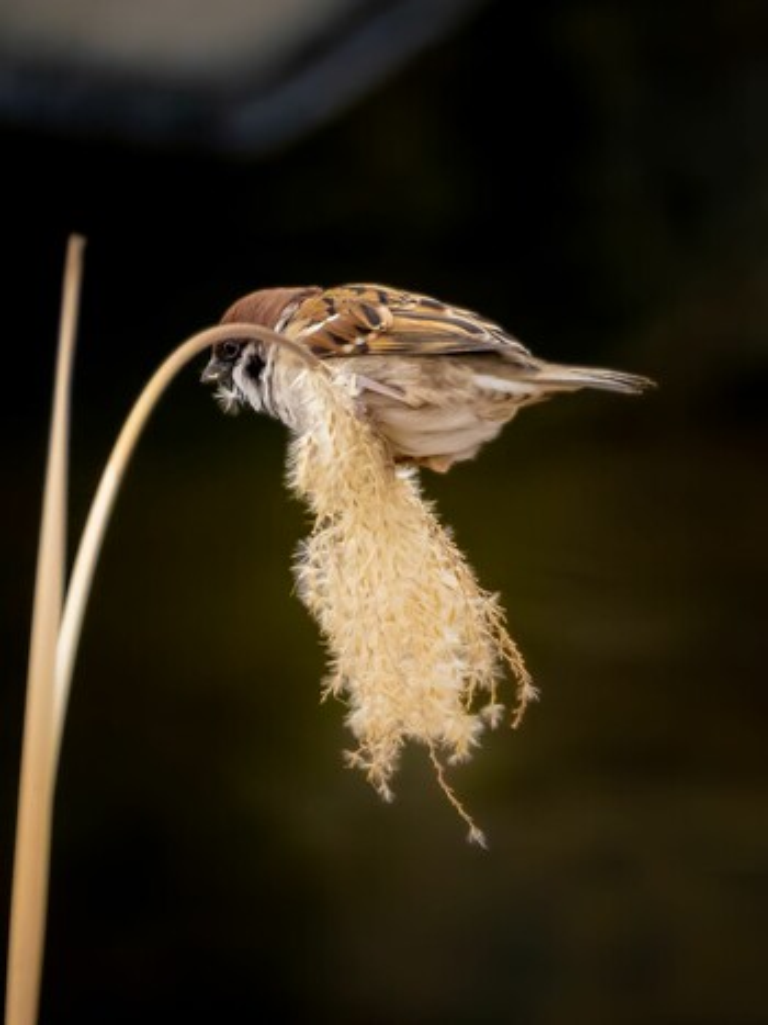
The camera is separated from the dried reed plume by 60 centimeters.
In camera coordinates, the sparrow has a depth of 63 centimeters.
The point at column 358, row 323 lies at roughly 64 centimeters from the camera.
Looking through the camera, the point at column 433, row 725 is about 61 centimeters away.
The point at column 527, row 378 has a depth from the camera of 63 centimeters.
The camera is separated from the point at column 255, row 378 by 63 centimeters.
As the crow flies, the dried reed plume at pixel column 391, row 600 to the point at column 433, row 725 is 4 centimeters.
